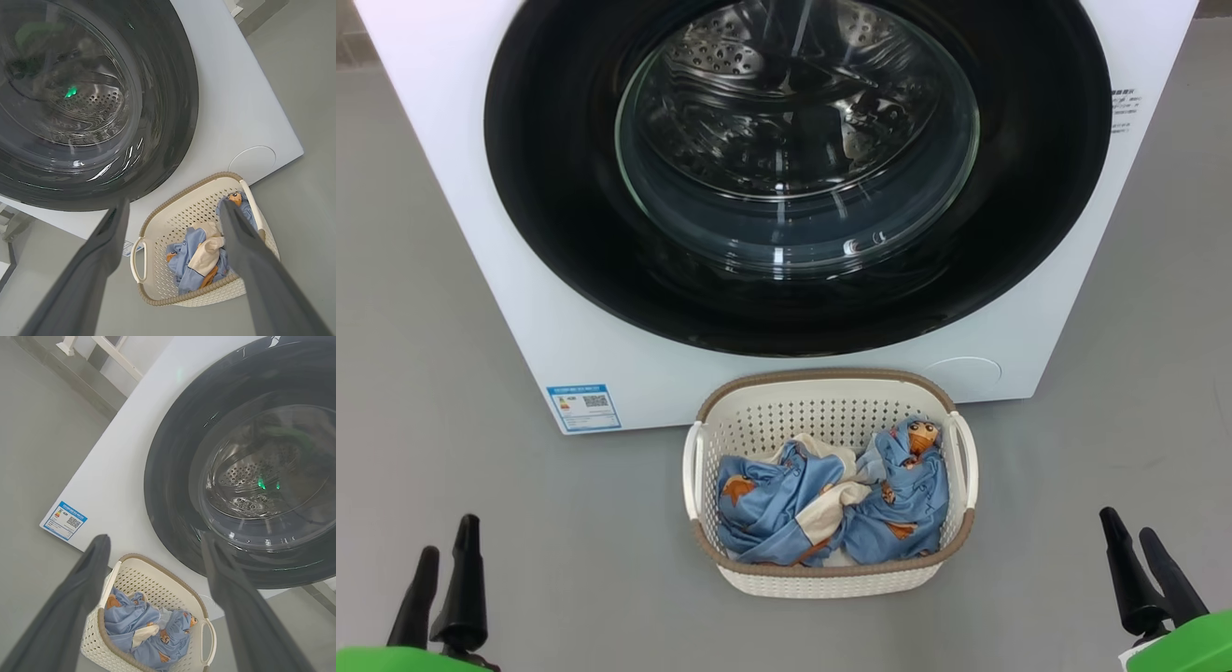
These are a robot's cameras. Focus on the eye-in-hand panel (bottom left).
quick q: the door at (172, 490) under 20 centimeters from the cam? nope
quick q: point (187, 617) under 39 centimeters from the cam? nope
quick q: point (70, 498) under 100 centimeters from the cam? yep
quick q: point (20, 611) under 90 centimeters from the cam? yep
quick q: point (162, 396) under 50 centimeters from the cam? yep
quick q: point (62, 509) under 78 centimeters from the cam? yep
